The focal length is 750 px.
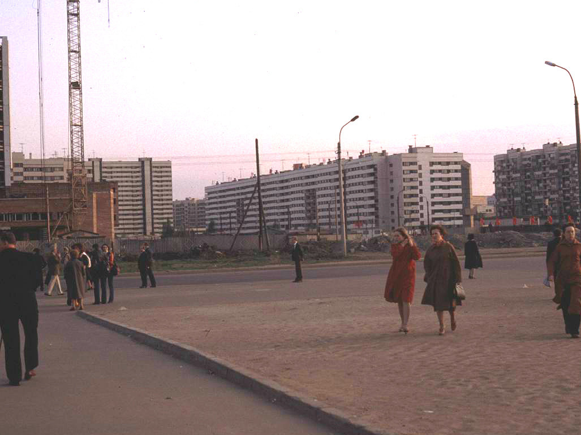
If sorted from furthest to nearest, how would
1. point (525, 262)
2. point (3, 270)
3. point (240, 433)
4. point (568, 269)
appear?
1. point (525, 262)
2. point (568, 269)
3. point (3, 270)
4. point (240, 433)

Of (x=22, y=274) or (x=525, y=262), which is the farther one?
(x=525, y=262)

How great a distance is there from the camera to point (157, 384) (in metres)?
8.91

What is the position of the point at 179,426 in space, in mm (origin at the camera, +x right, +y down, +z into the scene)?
(-980, 1845, 6624)

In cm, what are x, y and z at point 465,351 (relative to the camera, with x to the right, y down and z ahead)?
(237, 182, 1019)

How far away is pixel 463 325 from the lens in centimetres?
1341

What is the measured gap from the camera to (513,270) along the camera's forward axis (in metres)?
33.9

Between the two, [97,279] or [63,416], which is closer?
[63,416]

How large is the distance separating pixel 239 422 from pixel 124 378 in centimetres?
306

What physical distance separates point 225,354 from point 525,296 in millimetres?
10807

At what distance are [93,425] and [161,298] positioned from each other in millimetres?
17498

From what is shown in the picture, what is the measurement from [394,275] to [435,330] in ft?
3.83

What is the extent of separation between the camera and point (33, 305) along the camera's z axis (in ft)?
30.4

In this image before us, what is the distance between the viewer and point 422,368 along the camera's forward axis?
29.3 feet

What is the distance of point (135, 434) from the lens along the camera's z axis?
6319 mm

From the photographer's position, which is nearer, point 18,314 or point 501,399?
point 501,399

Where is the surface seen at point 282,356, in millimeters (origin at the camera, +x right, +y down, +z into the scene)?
(-108, 1916, 10337)

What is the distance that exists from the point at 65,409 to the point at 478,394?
4.07m

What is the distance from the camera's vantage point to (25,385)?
9.13 meters

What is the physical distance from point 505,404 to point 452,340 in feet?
15.1

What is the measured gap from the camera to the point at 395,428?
603 centimetres

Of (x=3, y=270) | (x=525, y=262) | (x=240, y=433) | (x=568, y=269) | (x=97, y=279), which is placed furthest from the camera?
(x=525, y=262)

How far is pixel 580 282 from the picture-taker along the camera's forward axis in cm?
1132
